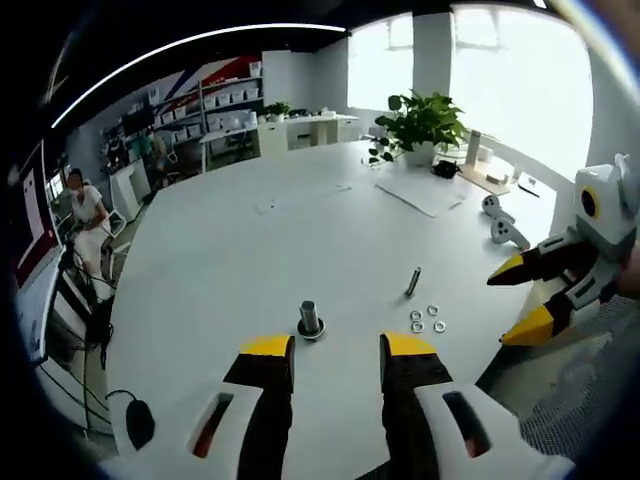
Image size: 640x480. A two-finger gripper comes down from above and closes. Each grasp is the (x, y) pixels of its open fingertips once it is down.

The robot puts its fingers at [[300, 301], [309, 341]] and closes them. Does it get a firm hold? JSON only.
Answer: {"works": true}

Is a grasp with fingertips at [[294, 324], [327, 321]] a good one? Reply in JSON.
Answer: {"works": true}

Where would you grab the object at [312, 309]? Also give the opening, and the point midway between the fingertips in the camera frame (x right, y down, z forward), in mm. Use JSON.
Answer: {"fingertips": [[289, 324], [331, 318]], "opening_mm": 56, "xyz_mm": [-30, 100, 257]}

